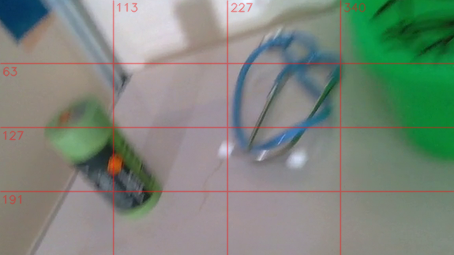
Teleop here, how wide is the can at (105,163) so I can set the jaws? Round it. 2 in
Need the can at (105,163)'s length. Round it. 4 in
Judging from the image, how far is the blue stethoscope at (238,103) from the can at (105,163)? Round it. 7 in
